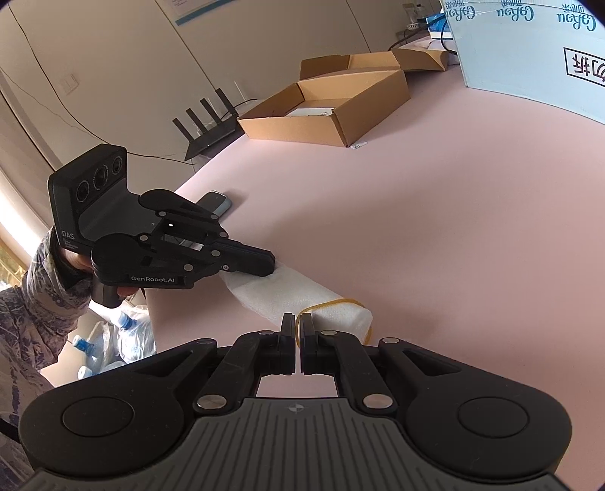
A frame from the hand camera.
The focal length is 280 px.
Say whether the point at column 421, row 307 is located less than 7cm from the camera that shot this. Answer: no
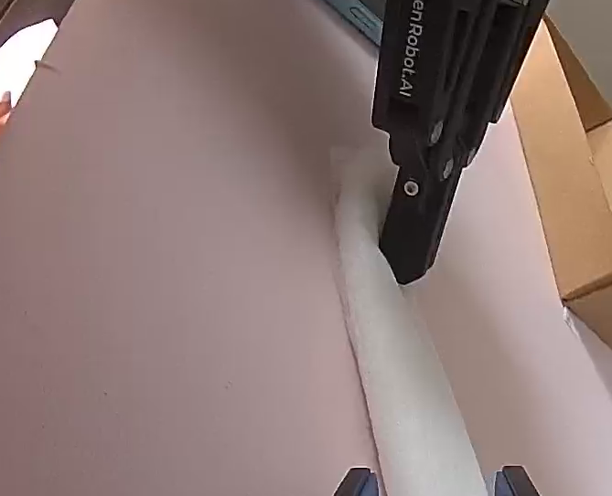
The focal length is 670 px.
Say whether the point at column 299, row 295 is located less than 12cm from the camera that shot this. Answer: no
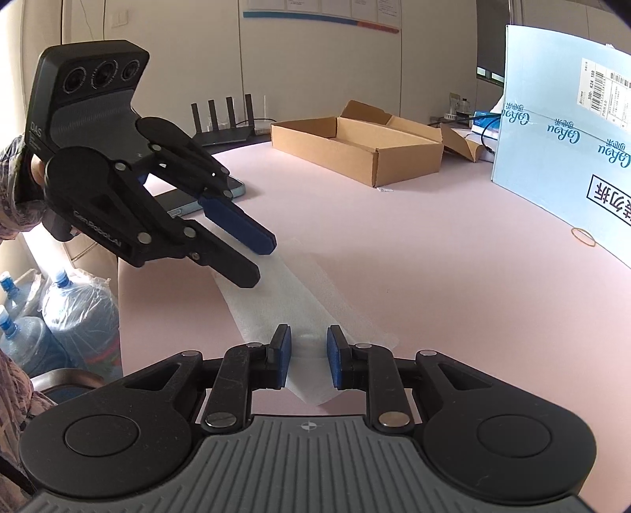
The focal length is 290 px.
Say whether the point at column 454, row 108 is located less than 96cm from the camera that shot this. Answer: no
